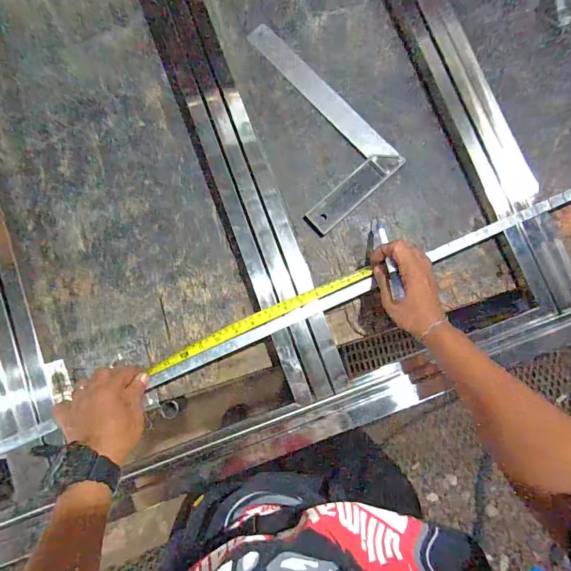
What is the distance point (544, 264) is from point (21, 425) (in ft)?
2.60

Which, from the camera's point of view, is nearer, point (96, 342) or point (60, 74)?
point (96, 342)

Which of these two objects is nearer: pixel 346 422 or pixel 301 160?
pixel 346 422

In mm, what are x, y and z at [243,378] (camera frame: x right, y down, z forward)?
(-63, 139, 568)

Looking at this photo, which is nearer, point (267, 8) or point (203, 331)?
point (203, 331)

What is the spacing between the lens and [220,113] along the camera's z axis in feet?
1.90

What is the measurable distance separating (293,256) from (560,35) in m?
0.61

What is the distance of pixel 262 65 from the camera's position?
2.091ft

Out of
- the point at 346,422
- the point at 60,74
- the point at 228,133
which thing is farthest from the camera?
the point at 60,74

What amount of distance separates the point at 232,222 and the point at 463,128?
0.40 metres

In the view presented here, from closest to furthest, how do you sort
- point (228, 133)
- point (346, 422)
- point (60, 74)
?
point (346, 422)
point (228, 133)
point (60, 74)

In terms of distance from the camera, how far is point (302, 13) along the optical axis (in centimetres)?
66.0

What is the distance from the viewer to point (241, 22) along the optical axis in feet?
2.13

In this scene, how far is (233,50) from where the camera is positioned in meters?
0.64

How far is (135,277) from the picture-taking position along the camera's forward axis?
0.58 m

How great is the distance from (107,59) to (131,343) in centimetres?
48.0

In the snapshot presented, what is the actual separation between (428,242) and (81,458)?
0.55 metres

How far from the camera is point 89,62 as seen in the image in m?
0.64

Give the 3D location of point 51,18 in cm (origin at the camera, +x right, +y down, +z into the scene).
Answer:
(-40.4, -46.1, 65.6)

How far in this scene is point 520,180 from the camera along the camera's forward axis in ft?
1.93

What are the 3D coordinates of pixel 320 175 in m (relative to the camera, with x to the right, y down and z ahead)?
(0.057, -0.178, 0.616)

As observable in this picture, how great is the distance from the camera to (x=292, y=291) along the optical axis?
1.808 ft

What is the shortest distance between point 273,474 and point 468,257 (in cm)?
43.1
